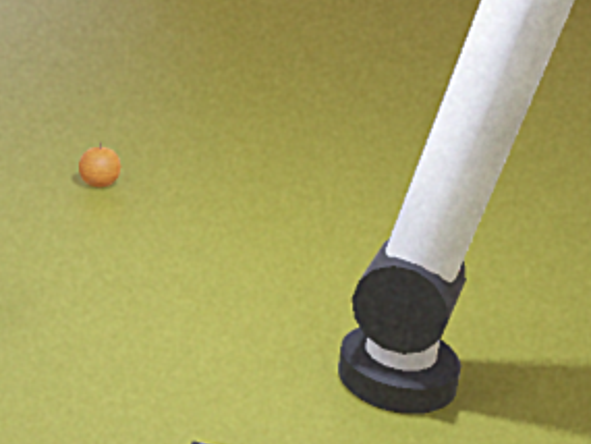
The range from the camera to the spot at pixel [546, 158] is 1.69 meters.
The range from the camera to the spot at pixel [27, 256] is 1.15 meters.
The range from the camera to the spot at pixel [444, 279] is 0.91 meters.
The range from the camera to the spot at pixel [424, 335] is 0.91 meters.
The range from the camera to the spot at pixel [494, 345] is 1.08 meters.
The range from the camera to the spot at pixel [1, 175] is 1.37 meters.
